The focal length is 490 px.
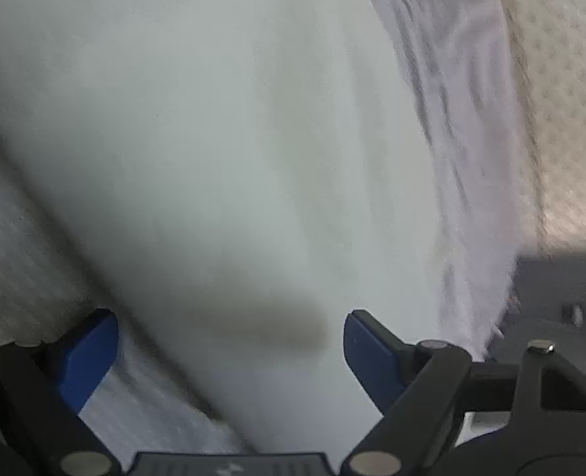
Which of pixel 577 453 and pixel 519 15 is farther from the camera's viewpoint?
pixel 519 15

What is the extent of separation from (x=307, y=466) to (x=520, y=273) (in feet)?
5.575

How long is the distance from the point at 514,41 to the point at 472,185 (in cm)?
41.9

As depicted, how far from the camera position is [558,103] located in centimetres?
109.6

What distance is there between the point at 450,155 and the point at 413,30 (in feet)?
0.802

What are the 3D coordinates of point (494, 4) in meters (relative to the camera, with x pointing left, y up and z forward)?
(-0.348, 0.378, 0.707)

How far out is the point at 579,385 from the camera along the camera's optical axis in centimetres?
7.9

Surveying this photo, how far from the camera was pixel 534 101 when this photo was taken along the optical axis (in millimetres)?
1109

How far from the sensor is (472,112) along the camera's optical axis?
822 millimetres

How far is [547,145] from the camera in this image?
1.187 meters

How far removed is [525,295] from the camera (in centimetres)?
163.6

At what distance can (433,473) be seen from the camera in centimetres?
6.1

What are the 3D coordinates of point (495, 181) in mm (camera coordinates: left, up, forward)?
(-414, 107, 936)

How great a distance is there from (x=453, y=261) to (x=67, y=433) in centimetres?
79.0

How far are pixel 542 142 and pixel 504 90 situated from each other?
1.509 ft

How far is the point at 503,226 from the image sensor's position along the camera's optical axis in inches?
40.03

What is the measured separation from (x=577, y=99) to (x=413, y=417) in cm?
128.3

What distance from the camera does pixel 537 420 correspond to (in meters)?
0.070

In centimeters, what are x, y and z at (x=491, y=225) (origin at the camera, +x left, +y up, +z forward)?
(-42.7, 2.1, 99.2)
